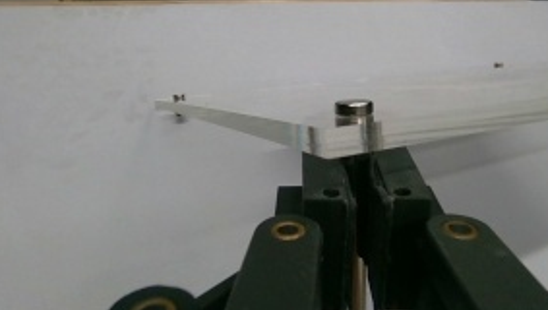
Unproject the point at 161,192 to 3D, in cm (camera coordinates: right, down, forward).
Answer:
(-6.2, 2.1, 23.9)

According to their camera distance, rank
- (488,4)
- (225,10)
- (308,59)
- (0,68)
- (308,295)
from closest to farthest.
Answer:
(308,295), (0,68), (308,59), (225,10), (488,4)

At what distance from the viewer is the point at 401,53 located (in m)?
0.406

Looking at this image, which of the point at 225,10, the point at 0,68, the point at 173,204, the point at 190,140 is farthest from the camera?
the point at 225,10

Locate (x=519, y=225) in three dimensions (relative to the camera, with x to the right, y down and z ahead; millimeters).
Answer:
(150, 43, 246)

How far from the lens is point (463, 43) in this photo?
17.55 inches

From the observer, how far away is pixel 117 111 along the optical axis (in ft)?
0.949

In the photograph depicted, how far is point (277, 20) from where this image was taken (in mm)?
431

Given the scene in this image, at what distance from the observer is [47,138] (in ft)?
0.859

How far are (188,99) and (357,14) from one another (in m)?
0.256

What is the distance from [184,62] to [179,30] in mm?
59

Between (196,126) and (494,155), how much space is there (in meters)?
0.215

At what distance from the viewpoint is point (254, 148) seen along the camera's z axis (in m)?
0.276

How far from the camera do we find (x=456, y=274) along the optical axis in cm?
6.0

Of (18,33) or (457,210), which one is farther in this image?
(18,33)

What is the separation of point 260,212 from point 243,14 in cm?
26.5

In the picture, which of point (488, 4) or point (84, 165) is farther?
point (488, 4)

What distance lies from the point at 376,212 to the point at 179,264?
14.6 centimetres

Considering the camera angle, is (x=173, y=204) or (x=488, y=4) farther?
(x=488, y=4)

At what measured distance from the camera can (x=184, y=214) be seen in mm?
229

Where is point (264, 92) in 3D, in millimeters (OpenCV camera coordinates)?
(-7, -49, 326)

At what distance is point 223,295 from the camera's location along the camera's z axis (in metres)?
0.069

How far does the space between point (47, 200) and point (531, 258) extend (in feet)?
0.868
